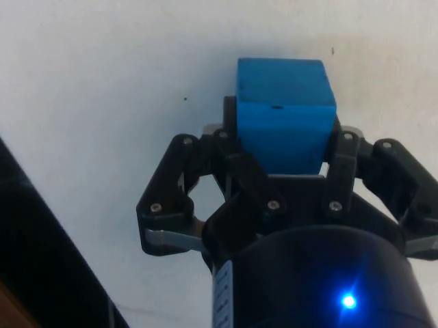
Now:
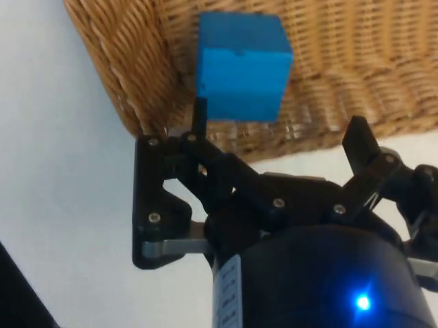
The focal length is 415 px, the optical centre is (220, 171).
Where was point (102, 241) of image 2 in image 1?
[113, 137]
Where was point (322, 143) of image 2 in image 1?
out of view
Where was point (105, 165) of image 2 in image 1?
[96, 10]
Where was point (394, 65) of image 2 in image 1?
out of view
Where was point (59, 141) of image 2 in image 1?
out of view
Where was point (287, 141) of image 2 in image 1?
out of view
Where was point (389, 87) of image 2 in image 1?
out of view
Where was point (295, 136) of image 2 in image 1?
out of view
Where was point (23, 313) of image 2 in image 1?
[46, 241]
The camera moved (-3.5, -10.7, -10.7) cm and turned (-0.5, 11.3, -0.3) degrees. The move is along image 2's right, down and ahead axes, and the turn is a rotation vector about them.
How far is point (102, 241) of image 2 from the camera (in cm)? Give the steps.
Same point in image 1: (113, 137)
Lens distortion: small
Without the rotation = (113, 137) rotated by (0.5, -11.3, 0.3) degrees = (20, 130)
Shift in y = 130 - 241 = -111 px
Pixels from centre = 130 - 171 = -41 px
Depth = (focal length * move down - pixels from centre * move ahead) / shift = (415 * (-10.7) - (-41) * (-10.7)) / (-111) = (-4440.5 - 438.7) / (-111) = -4879.2 / (-111) = 44.0 cm
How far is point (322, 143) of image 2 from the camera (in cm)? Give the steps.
Same point in image 1: out of view, so can't triangulate
Estimated depth: about 28.5 cm
